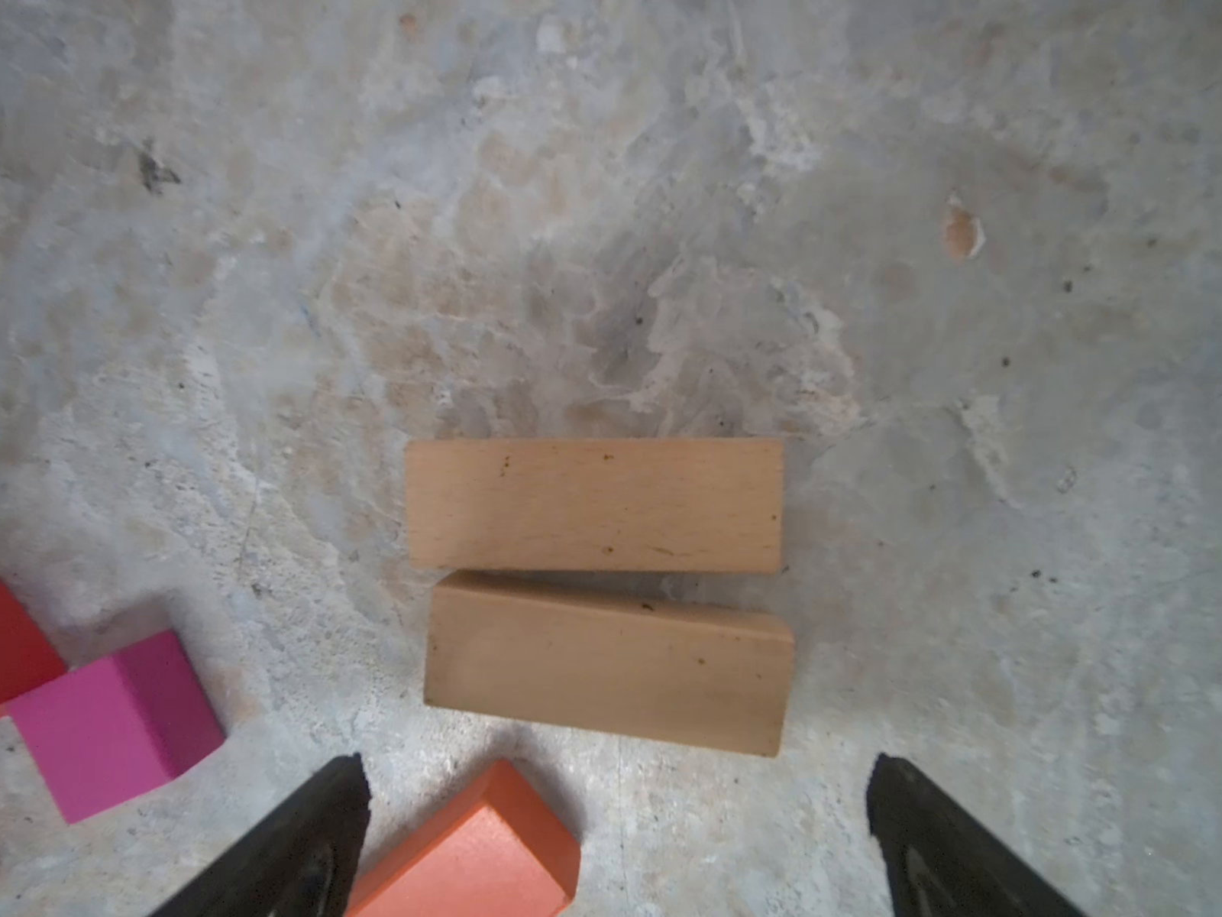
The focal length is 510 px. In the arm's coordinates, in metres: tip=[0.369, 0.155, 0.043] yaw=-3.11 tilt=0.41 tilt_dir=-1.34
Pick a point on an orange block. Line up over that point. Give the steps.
Orange block: at (490, 861)
Going straight down, the gripper lands at: (614, 747)
Gap right in the image ~ -0.027 m
Gap up in the image ~ -0.025 m
Image right, in the arm's axes = (cos(yaw), sin(yaw)) = (cos(-3.11), sin(-3.11)) = (-1.000, -0.032)
Image up, in the arm's axes = (-sin(yaw), cos(yaw)) = (0.032, -1.000)
Move = gap right * image right + gap up * image up = -0.027 * (-1.000, -0.032) + (-0.025) * (0.032, -1.000) = (0.026, 0.026) m
Goal = tip + move = (0.369, 0.155) + (0.026, 0.026) = (0.395, 0.181) m
Length of the move = sqrt(0.026**2 + 0.026**2) = 0.037 m
Lined up before the move (within 0.02 m)? 0.037 >= 0.02, so no
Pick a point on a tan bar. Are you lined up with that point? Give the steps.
Tan bar: at (546, 654)
Going straight down, the gripper lands at: (614, 747)
Gap right in the image ~ -0.014 m
Gap up in the image ~ 0.018 m
Image right, in the arm's axes = (cos(yaw), sin(yaw)) = (cos(-3.11), sin(-3.11)) = (-1.000, -0.032)
Image up, in the arm's axes = (-sin(yaw), cos(yaw)) = (0.032, -1.000)
Move = gap right * image right + gap up * image up = -0.014 * (-1.000, -0.032) + 0.018 * (0.032, -1.000) = (0.015, -0.018) m
Goal = tip + move = (0.369, 0.155) + (0.015, -0.018) = (0.384, 0.137) m
Length of the move = sqrt(0.015**2 + (-0.018)**2) = 0.023 m
Lined up (within 0.02 m)? 0.023 >= 0.02, so no
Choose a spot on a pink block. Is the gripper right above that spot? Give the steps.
Pink block: at (118, 724)
Going straight down, the gripper lands at: (614, 747)
Gap right in the image ~ -0.109 m
Gap up in the image ~ 0.002 m
Image right, in the arm's axes = (cos(yaw), sin(yaw)) = (cos(-3.11), sin(-3.11)) = (-1.000, -0.032)
Image up, in the arm's axes = (-sin(yaw), cos(yaw)) = (0.032, -1.000)
Move = gap right * image right + gap up * image up = -0.109 * (-1.000, -0.032) + 0.002 * (0.032, -1.000) = (0.109, 0.001) m
Goal = tip + move = (0.369, 0.155) + (0.109, 0.001) = (0.478, 0.156) m
Length of the move = sqrt(0.109**2 + 0.001**2) = 0.109 m
Lined up (within 0.02 m)? 0.109 >= 0.02, so no
